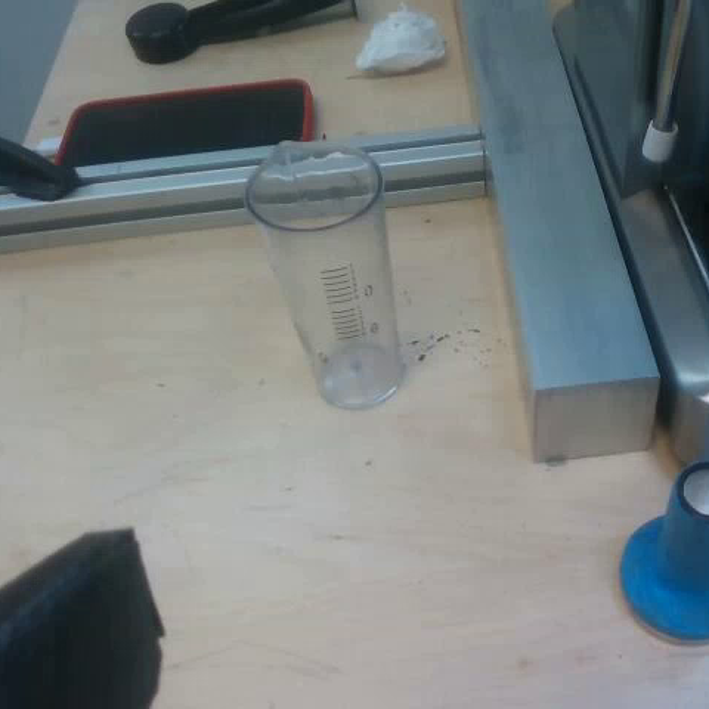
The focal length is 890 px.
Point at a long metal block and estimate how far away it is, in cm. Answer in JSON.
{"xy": [550, 222], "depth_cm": 41.4}
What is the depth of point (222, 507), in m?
0.384
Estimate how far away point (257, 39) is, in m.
0.631
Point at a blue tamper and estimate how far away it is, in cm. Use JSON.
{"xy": [693, 554], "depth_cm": 30.5}
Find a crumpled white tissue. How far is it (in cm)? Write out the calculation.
Position in the image: (398, 42)
Edges: (365, 40), (445, 40)
Size in the image = 445 - 365 = 80 px
Actual size ≈ 5.2 cm
Depth = focal length · actual size / size in the image = 890 · 5.2 / 80 = 57.9 cm
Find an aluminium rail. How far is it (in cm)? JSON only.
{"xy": [173, 185], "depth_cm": 48.3}
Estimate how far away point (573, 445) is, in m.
0.382
